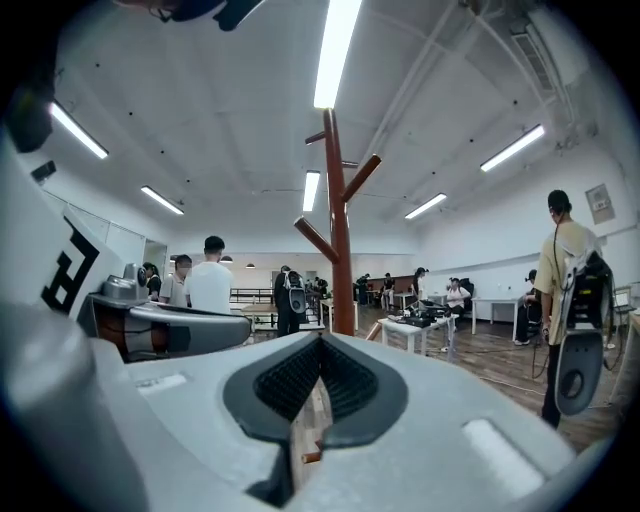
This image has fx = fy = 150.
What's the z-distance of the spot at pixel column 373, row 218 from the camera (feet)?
14.6 feet
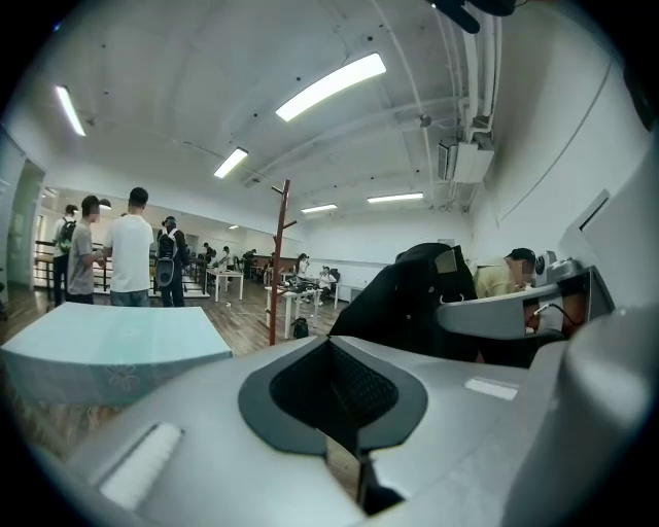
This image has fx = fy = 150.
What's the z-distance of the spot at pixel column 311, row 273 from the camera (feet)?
19.6 feet
